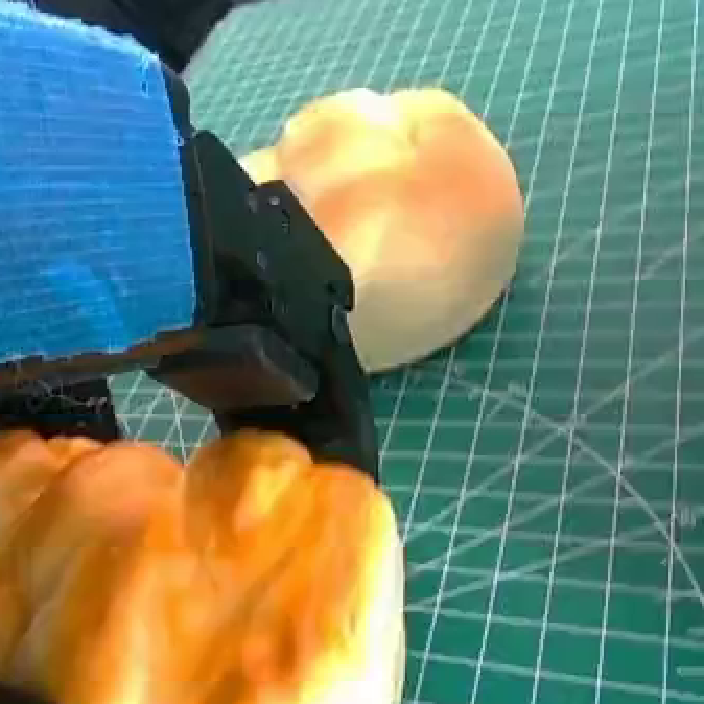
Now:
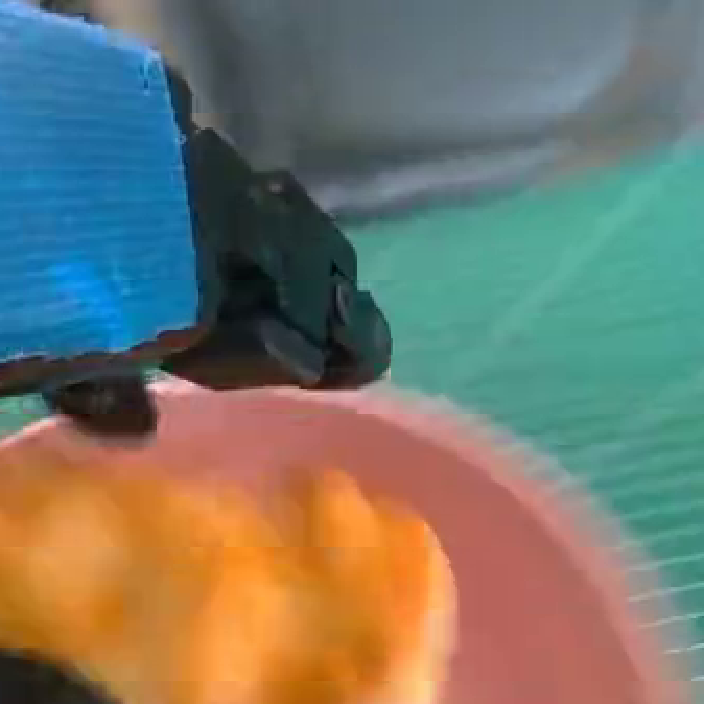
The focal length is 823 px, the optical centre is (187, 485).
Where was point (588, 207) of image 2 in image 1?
out of view
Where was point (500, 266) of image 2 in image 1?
out of view
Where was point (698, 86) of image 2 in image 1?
out of view
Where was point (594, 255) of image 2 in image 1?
out of view
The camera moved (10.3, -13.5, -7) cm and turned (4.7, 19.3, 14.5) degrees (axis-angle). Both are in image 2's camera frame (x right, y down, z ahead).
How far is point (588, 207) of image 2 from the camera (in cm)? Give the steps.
Match in image 1: out of view, so can't triangulate
Depth ≈ 37.2 cm
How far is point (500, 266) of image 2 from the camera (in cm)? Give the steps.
Match in image 1: out of view, so can't triangulate
Depth ≈ 36.3 cm
